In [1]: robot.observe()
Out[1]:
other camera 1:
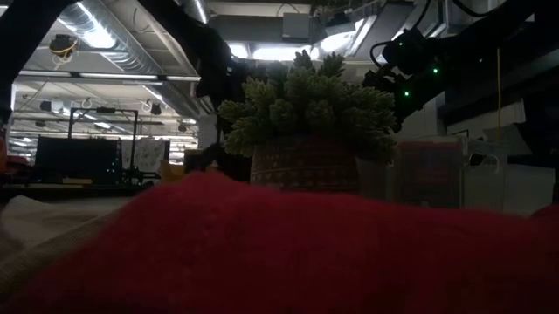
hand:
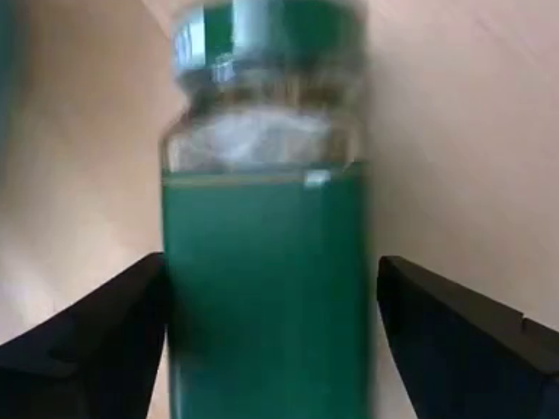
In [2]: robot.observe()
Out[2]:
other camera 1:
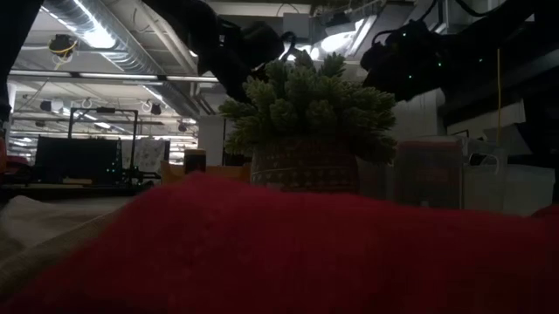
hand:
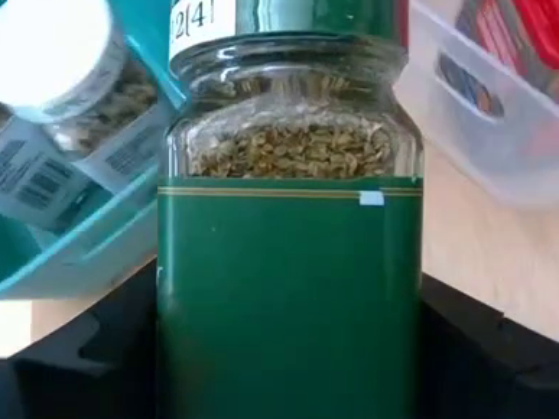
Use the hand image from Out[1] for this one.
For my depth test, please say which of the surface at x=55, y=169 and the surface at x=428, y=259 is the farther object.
The surface at x=55, y=169.
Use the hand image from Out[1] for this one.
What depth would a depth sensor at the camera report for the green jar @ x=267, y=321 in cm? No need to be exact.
About 9 cm.
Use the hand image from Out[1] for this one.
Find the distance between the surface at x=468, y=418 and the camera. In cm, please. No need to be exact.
About 8 cm.
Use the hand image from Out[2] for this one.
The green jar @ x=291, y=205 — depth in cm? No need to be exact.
About 7 cm.
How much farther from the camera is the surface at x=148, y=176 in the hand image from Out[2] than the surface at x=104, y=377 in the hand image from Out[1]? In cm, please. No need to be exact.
8 cm.
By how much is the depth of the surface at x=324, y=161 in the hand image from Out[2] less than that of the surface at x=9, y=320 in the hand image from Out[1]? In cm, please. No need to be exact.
8 cm.
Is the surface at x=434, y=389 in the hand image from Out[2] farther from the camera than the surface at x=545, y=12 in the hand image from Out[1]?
No.
